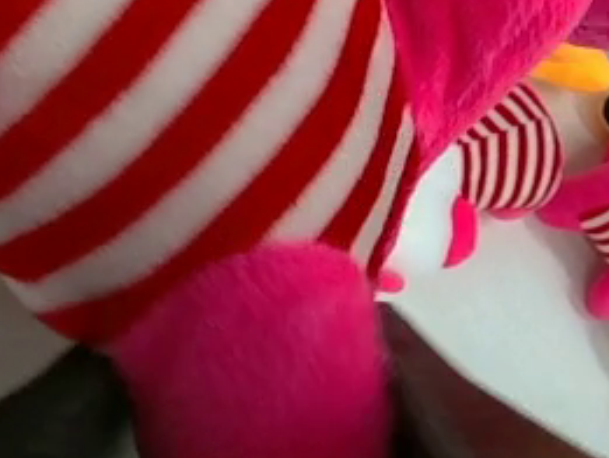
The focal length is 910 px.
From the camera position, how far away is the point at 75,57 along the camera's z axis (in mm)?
92

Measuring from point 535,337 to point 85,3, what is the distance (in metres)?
0.58

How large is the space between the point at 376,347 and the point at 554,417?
0.56 meters

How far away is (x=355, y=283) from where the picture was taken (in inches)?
4.25

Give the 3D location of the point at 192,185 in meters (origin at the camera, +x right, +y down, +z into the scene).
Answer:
(-0.013, -0.005, 0.102)

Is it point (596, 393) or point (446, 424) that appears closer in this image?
point (446, 424)

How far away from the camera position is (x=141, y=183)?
100 millimetres

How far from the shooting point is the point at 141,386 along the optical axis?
10.7cm

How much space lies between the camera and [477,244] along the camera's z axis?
2.064ft

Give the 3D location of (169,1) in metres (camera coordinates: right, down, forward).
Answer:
(-0.014, -0.024, 0.095)

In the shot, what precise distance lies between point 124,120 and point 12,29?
15 millimetres

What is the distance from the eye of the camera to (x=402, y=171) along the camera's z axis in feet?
0.41

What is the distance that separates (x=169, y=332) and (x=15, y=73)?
0.03m

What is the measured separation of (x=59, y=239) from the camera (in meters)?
0.10

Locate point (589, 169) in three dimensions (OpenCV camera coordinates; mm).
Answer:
(209, -44, 685)

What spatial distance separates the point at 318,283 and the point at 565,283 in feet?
1.91

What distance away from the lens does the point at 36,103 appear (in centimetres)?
9.3

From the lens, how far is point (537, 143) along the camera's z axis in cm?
57.8

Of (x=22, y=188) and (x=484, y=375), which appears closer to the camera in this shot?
(x=22, y=188)

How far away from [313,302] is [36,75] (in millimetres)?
39
